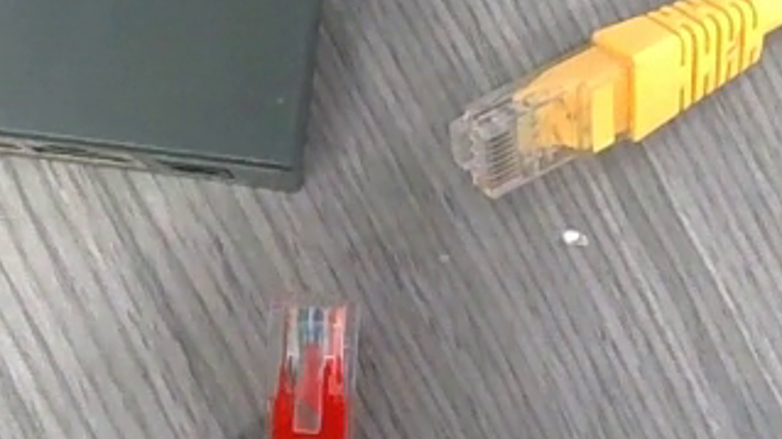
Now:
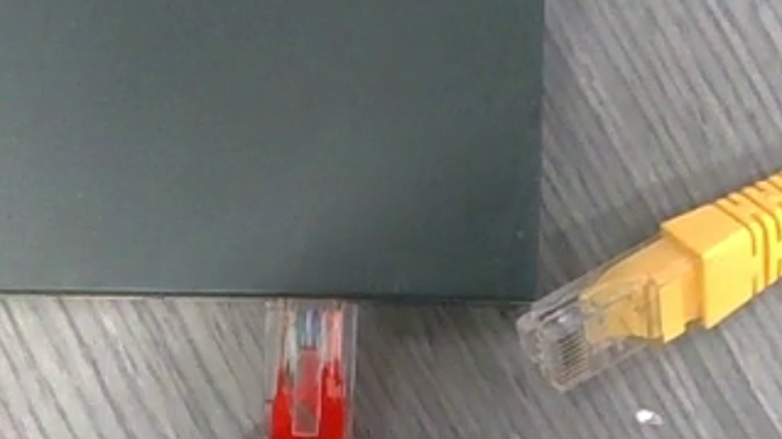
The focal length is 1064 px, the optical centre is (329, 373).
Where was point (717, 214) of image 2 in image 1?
[647, 24]
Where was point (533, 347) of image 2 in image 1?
[465, 151]
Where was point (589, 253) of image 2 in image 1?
[517, 66]
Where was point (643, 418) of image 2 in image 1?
[570, 238]
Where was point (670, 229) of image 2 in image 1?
[601, 38]
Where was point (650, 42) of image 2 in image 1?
out of view
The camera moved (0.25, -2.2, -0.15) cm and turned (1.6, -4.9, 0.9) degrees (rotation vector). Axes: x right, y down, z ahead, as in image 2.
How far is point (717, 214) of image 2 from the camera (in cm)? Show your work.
In image 1: (647, 24)
Lens distortion: small
Corrected for the turn = (647, 24) rotated by (-1.6, 4.9, -0.9) degrees = (740, 41)
Shift in y = 41 - 214 = -173 px
Pixels from centre = 41 - 373 = -332 px
Depth = (focal length × move down - pixels from centre × move ahead) / shift = (1064 × (-2.2) - (-332) × (-0.15)) / (-173) = (-2340.8 - 49.8) / (-173) = -2390.6 / (-173) = 13.8 cm
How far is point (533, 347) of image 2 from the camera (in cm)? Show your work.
In image 1: (465, 151)
Lens distortion: small
Corrected for the turn = (465, 151) rotated by (-1.6, 4.9, -0.9) degrees = (554, 176)
Shift in y = 176 - 347 = -171 px
Pixels from centre = 176 - 373 = -197 px
Depth = (focal length × move down - pixels from centre × move ahead) / shift = (1064 × (-2.2) - (-197) × (-0.15)) / (-171) = (-2340.8 - 29.55) / (-171) = -2370.35 / (-171) = 13.9 cm
